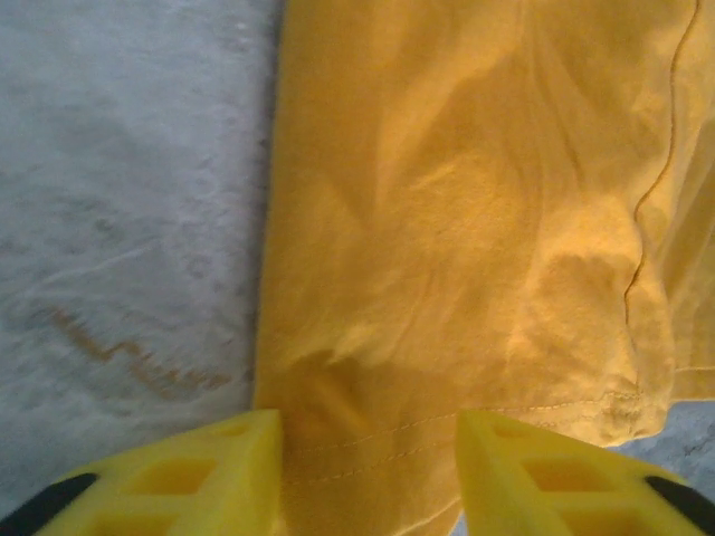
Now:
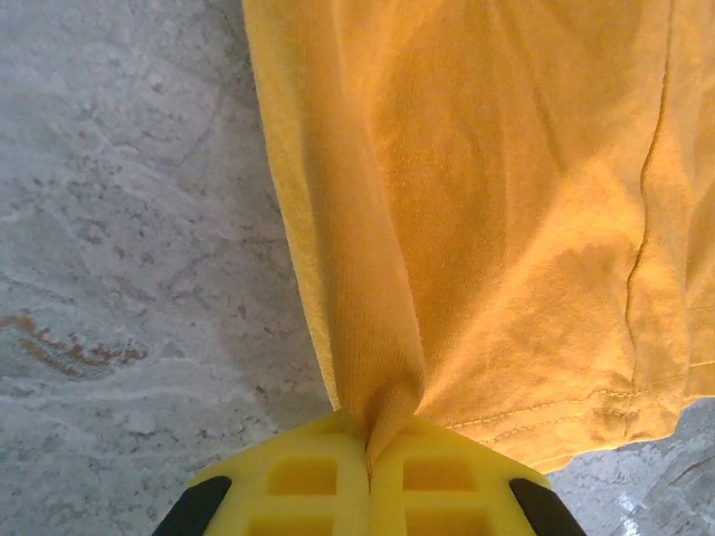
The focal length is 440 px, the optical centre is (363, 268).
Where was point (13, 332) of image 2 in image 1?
[123, 356]
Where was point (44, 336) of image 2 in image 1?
[147, 361]
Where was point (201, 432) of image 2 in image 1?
hidden
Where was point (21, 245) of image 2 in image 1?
[139, 277]
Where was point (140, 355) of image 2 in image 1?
[224, 380]
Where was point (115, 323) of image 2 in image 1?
[207, 350]
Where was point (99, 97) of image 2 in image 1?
[217, 150]
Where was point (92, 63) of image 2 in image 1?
[215, 120]
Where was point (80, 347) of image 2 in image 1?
[176, 371]
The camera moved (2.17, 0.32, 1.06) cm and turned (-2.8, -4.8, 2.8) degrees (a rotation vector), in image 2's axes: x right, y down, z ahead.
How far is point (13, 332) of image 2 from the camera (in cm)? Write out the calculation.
Match in image 1: (123, 356)
Lens distortion: small
With the camera's turn undone = (123, 356) rotated by (2.8, 4.8, -2.8) degrees = (174, 341)
Shift in x = 174 - 13 = 161 px
Pixels from centre = 174 - 363 = -189 px
Depth = (focal length * move right - pixels from centre * move ahead) / shift = (440 * 2.17 - (-189) * 1.06) / 161 = (954.8 - (-200.34)) / 161 = 1155.14 / 161 = 7.2 cm
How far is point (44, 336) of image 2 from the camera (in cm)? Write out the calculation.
Match in image 1: (147, 361)
Lens distortion: small
With the camera's turn undone = (147, 361) rotated by (2.8, 4.8, -2.8) degrees = (197, 345)
Shift in x = 197 - 44 = 153 px
Pixels from centre = 197 - 363 = -166 px
Depth = (focal length * move right - pixels from centre * move ahead) / shift = (440 * 2.17 - (-166) * 1.06) / 153 = (954.8 - (-175.96)) / 153 = 1130.76 / 153 = 7.4 cm
